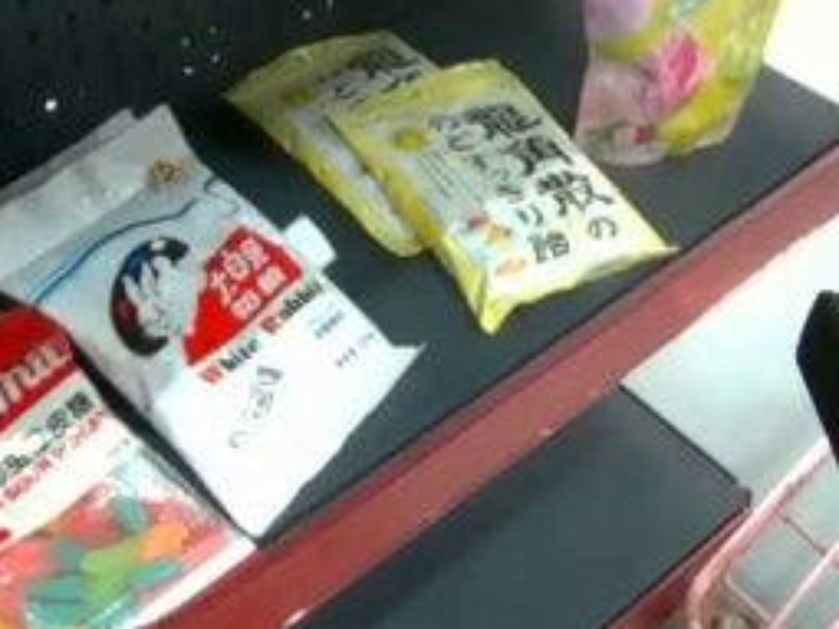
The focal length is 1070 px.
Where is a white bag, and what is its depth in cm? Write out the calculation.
Location: (133, 245)
Edges: (57, 176), (337, 446)
Size in the image = √((337 − 57)² + (446 − 176)²) = 389 px
Real size ≈ 20.7 cm
Distance = focal length × real size ÷ size in the image = 1070 × 20.7 ÷ 389 = 56.9 cm
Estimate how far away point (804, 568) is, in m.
1.003
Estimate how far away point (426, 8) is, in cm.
77.4
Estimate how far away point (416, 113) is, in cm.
66.0
